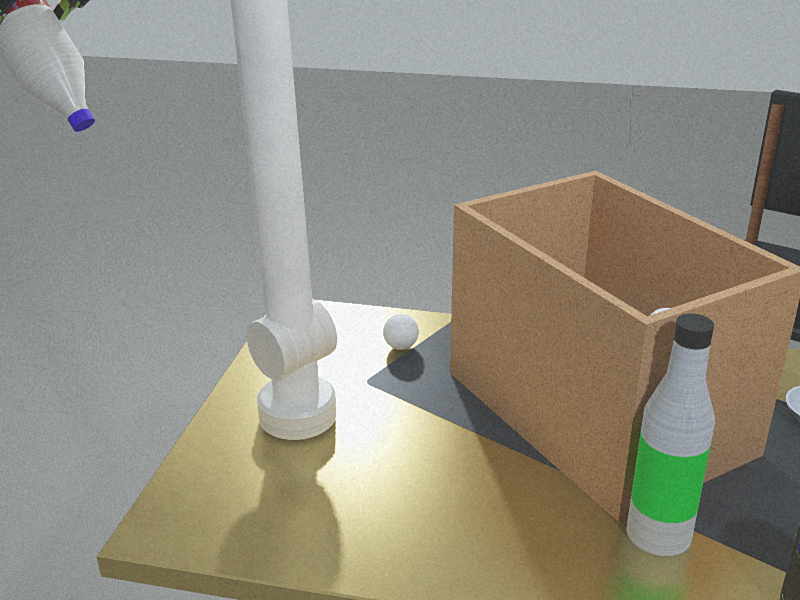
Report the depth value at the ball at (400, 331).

It's roughly 1.13 metres from the lens.

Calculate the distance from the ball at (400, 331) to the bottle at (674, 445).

Around 0.43 metres.

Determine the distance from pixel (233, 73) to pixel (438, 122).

roughly 1.53 metres

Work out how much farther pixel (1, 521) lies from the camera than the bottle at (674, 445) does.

Roughly 1.35 metres farther from the camera.

